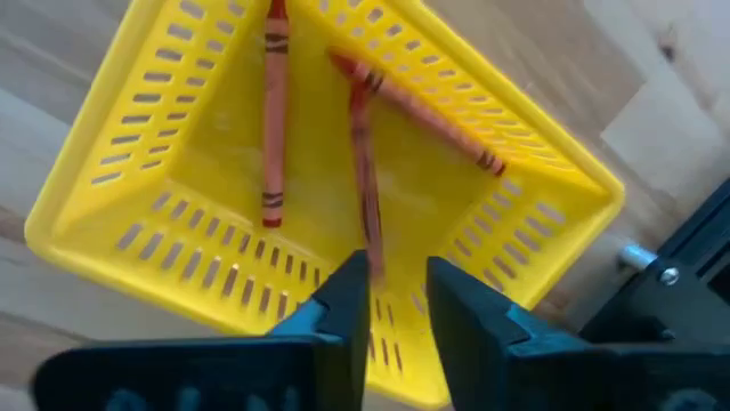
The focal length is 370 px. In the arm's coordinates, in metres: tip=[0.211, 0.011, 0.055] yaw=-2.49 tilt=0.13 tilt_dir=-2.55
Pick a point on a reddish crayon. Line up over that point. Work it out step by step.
Reddish crayon: pixel (365, 183)
Spot straight below the gripper: (377, 197)
Offset right in the picture: about -0.005 m
Offset up in the picture: about 0.006 m
Picture right, in the arm's axes = (cos(yaw), sin(yaw)) = (cos(-2.49), sin(-2.49)) = (-0.795, -0.606)
Picture up, in the arm's axes = (-sin(yaw), cos(yaw)) = (0.606, -0.795)
Move = offset right * picture right + offset up * picture up = -0.005 * (-0.795, -0.606) + 0.006 * (0.606, -0.795) = (0.008, -0.002) m
Target = tip + move = (0.211, 0.011) + (0.008, -0.002) = (0.219, 0.009) m
Distance to move = sqrt(0.008^2 + (-0.002)^2) = 0.008 m
Already lined up (within 0.02 m)? 0.008 < 0.02, so yes
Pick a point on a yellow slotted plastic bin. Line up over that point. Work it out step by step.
Yellow slotted plastic bin: pixel (160, 246)
Spot straight below the gripper: (377, 197)
Offset right in the picture: about -0.079 m
Offset up in the picture: about -0.001 m
Picture right, in the arm's axes = (cos(yaw), sin(yaw)) = (cos(-2.49), sin(-2.49)) = (-0.795, -0.606)
Picture up, in the arm's axes = (-sin(yaw), cos(yaw)) = (0.606, -0.795)
Move = offset right * picture right + offset up * picture up = -0.079 * (-0.795, -0.606) + (-0.001) * (0.606, -0.795) = (0.062, 0.049) m
Target = tip + move = (0.211, 0.011) + (0.062, 0.049) = (0.273, 0.060) m
Distance to move = sqrt(0.062^2 + 0.049^2) = 0.079 m
Already lined up (within 0.02 m)? 0.079 >= 0.02, so no
